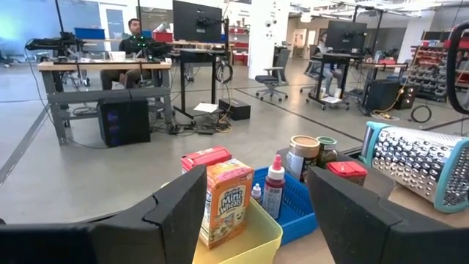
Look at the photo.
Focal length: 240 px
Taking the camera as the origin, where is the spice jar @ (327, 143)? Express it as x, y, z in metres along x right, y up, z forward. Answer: [0.189, -0.019, 0.491]
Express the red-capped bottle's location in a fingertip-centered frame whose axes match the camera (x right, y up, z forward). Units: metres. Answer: [0.054, -0.068, 0.290]
